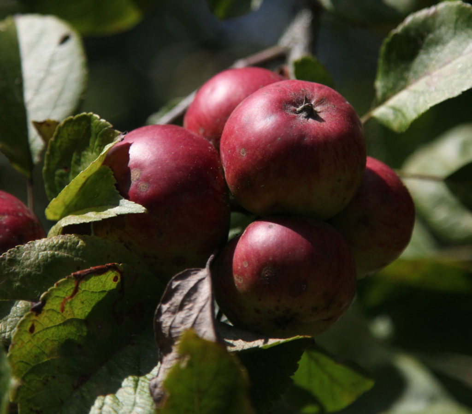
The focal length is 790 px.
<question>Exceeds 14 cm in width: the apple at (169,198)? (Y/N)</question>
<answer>N</answer>
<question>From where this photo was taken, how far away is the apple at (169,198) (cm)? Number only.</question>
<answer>30.7</answer>
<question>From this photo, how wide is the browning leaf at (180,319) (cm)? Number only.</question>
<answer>2.6</answer>
